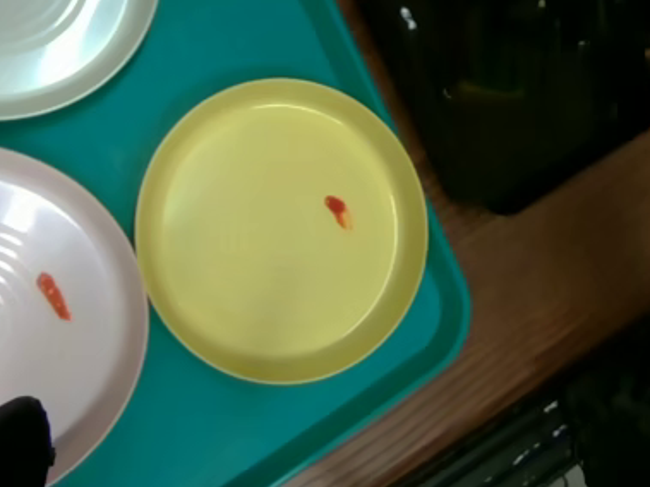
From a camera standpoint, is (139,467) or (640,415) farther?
(640,415)

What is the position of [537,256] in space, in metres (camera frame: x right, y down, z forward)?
(0.166, 0.010, 0.437)

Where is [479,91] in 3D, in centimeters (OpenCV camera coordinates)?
(11.4, -11.2, 41.0)

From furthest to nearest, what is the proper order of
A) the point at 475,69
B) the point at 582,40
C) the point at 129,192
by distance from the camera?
the point at 475,69
the point at 129,192
the point at 582,40

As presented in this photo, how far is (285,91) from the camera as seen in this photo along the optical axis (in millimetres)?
351

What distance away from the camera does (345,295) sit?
373 mm

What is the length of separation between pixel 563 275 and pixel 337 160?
0.698ft

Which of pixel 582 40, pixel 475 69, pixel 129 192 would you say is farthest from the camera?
pixel 475 69

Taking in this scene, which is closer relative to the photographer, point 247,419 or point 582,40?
point 582,40

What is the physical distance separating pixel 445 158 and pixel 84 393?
0.909 feet

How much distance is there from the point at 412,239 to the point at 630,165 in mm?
226

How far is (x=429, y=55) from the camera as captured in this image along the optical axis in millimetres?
395

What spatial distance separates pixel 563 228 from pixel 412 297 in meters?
0.159

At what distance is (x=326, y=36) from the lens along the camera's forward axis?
0.367 m

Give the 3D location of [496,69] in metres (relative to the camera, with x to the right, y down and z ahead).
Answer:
(0.129, -0.130, 0.416)

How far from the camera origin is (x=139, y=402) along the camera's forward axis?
1.079 ft

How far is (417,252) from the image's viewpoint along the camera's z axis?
0.379 metres

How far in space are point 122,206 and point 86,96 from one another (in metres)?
0.067

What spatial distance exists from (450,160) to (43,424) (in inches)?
13.65

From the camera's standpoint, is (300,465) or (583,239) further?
(583,239)

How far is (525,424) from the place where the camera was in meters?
0.409

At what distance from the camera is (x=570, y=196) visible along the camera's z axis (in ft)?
1.469

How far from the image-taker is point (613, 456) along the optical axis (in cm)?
8.9
